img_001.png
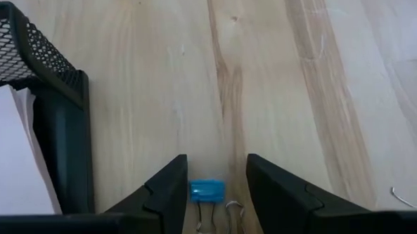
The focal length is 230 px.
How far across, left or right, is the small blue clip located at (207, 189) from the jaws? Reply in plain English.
About 0.4 centimeters to the left, I think.

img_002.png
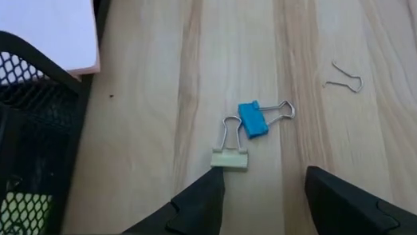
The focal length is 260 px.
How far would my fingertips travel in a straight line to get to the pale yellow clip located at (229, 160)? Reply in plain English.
Distance is 1.5 centimeters.

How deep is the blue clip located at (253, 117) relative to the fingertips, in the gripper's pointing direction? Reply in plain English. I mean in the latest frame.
About 1.4 centimeters, forward only.

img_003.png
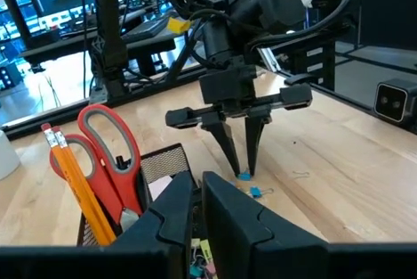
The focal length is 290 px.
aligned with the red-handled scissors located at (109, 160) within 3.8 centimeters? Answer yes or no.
no

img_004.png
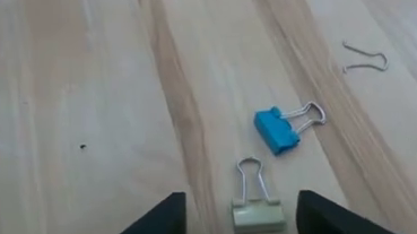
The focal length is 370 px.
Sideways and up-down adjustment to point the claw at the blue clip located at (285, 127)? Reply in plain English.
Shift 1.8 centimeters to the right and 1.5 centimeters up.

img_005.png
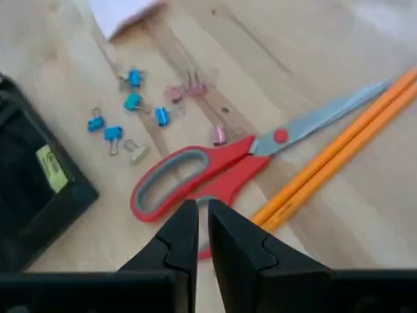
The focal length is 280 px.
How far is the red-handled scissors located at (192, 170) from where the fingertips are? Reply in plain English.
Around 10.6 centimeters, I'd say.

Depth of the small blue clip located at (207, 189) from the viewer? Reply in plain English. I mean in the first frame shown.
I'd estimate 10.4 centimeters.

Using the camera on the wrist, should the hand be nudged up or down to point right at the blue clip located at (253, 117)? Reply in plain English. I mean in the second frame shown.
The gripper should go up.

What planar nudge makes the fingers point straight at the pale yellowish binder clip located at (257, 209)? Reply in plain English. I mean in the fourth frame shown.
The offset is 0.5 centimeters to the right and 0.0 centimeters down.

